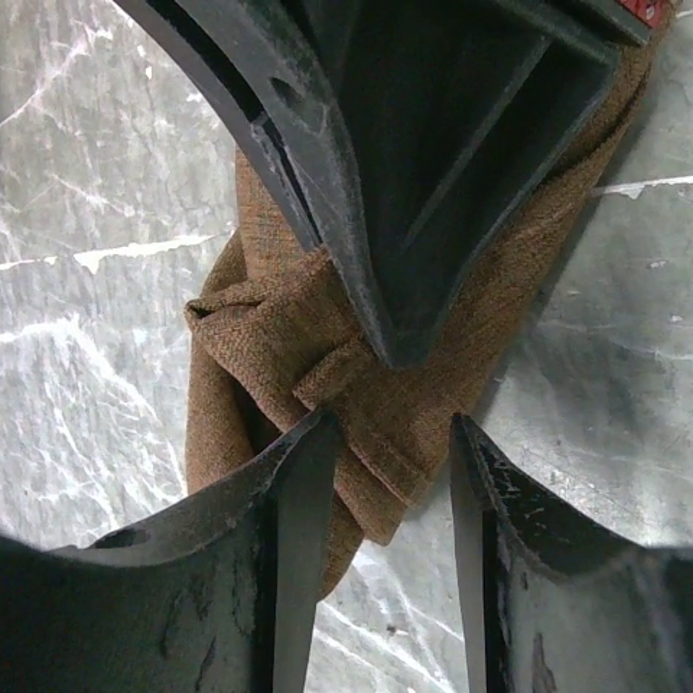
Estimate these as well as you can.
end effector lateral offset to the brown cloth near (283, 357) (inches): left 1
